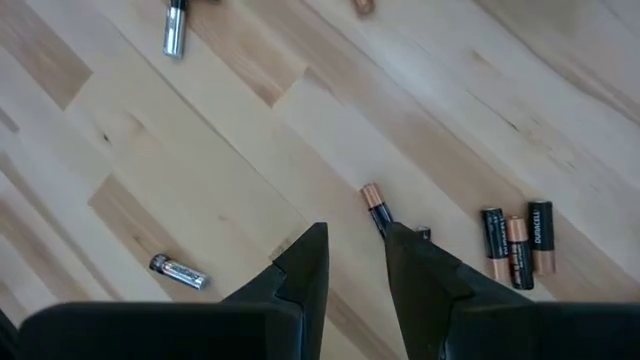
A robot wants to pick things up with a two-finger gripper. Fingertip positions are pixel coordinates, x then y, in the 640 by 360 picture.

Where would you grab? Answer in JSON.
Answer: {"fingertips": [[467, 246], [567, 242]]}

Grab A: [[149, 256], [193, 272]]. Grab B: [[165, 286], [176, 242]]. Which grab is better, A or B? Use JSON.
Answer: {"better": "B", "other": "finger_hits_object"}

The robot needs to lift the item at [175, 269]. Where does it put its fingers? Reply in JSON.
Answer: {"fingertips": [[175, 288], [187, 250]]}

